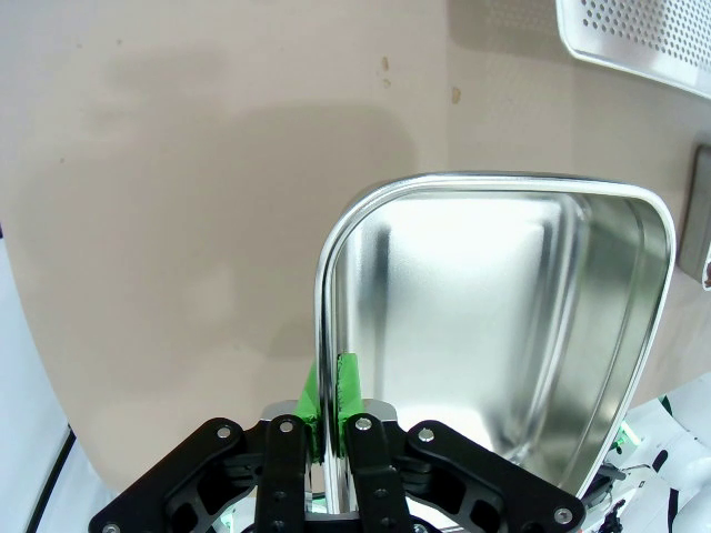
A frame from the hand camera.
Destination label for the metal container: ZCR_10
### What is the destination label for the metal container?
ZCR_10

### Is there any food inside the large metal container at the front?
No, it's empty.

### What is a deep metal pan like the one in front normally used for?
Holding or cooking food.

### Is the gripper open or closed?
The gripper is closed on the rim of the metal container.

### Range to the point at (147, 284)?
~29.2 cm

